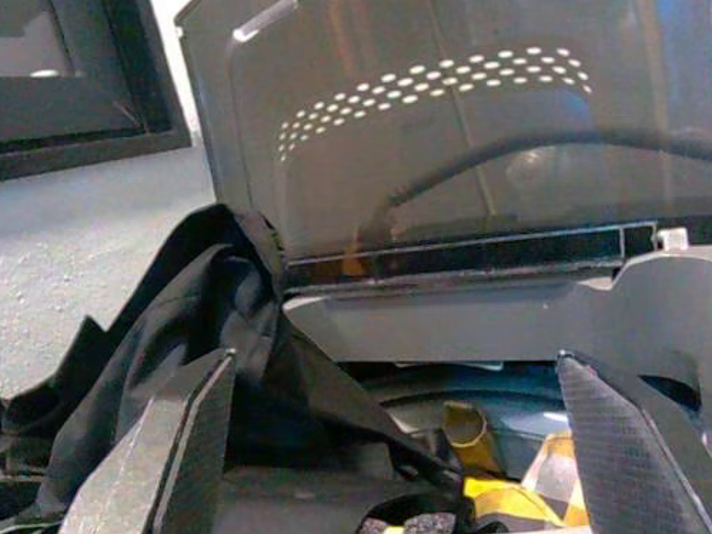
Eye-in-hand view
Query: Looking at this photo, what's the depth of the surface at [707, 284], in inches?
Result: Approx. 13.8 inches.
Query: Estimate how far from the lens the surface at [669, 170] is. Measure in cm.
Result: Approx. 39.8 centimeters.
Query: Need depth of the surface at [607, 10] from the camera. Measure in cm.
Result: Approx. 39.7 centimeters.
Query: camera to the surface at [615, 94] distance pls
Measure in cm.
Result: Approx. 40.5 centimeters.
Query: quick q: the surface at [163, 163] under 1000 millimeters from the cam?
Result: Yes.
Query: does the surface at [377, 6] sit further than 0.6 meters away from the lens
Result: No.
